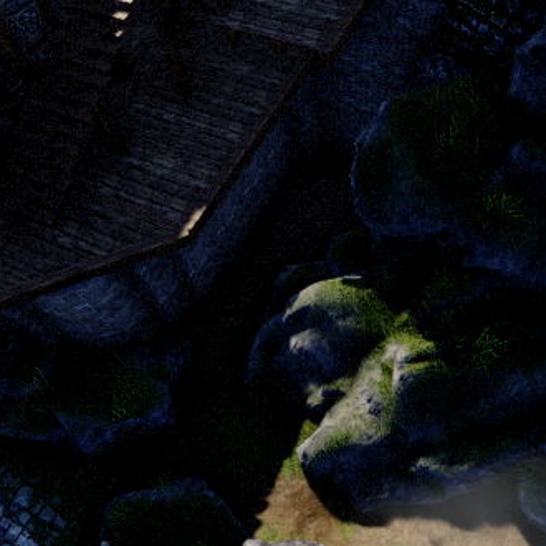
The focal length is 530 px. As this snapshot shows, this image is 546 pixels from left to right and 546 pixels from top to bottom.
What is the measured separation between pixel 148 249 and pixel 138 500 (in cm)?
538

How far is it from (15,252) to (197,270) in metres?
4.25

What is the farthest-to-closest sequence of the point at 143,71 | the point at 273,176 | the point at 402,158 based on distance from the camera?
1. the point at 273,176
2. the point at 143,71
3. the point at 402,158

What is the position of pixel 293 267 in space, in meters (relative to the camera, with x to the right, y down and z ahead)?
(0.61, -0.22, 14.33)

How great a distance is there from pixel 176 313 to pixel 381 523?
7263 mm

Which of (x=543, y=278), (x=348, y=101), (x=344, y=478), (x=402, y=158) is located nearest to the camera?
(x=543, y=278)

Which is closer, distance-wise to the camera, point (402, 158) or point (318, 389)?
point (402, 158)

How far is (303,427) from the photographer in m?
12.7

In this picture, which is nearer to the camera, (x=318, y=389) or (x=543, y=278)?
(x=543, y=278)

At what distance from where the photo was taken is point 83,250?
39.0ft

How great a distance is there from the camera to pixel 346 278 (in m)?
11.6

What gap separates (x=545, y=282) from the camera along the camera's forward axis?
9.60 m

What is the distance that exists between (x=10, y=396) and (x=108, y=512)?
3.85 metres

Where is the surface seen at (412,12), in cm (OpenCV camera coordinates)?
(341, -637, 1215)

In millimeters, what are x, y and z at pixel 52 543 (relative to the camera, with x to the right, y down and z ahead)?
(-4632, 5698, 12314)

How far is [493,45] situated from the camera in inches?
424

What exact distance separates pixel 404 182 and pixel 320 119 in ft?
23.6

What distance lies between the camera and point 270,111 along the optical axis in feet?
43.6

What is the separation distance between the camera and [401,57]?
527 inches

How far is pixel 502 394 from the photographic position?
1008 cm

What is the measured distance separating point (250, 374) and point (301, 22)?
27.7ft

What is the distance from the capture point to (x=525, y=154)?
9.23 m

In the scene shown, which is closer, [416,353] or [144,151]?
[416,353]
